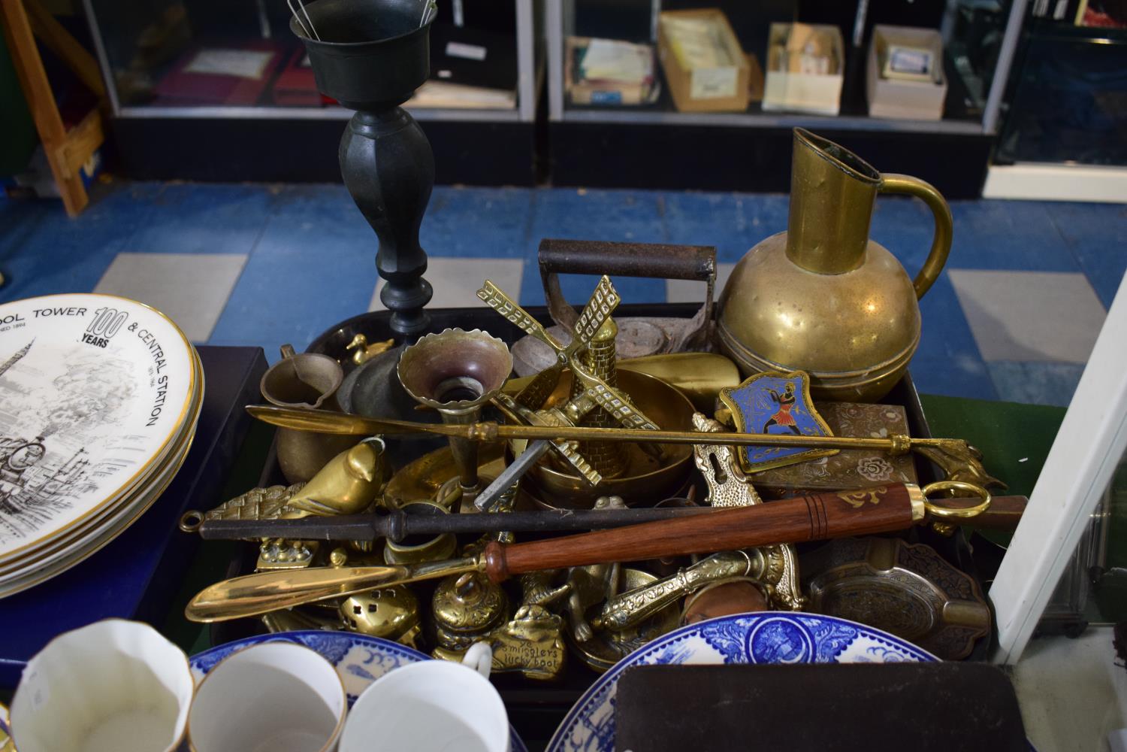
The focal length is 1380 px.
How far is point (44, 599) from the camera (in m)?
0.874
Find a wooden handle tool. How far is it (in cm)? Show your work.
Position in the image: (602, 544)
Endpoints: (185, 611), (985, 492)
Size in pixels = √((985 − 185)² + (611 − 492)²) = 809 px
Real size ≈ 47.9 cm
Depth = focal length × real size / size in pixels = 1380 × 47.9 / 809 = 81.7 cm
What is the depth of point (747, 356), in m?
0.984
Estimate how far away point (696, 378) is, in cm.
98.0
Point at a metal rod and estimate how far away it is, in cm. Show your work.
Position in the image: (536, 519)
Endpoints: (198, 530), (1021, 507)
Size in pixels = √((1021 − 198)² + (530 − 507)²) = 823 px
Real size ≈ 50.2 cm
Depth = focal length × real size / size in pixels = 1380 × 50.2 / 823 = 84.2 cm
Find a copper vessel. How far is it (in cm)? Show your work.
Position in the image: (832, 282)
Endpoints: (814, 397), (861, 160)
Size in pixels = √((861 − 814)² + (397 − 160)²) = 242 px
Real size ≈ 16.7 cm
Depth = focal length × real size / size in pixels = 1380 × 16.7 / 242 = 95.2 cm
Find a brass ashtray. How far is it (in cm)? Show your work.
Position in the image: (899, 592)
Endpoints: (805, 558), (989, 623)
Size in pixels = √((989 − 805)² + (623 − 558)²) = 195 px
Real size ≈ 12.3 cm
Depth = focal length × real size / size in pixels = 1380 × 12.3 / 195 = 87.0 cm
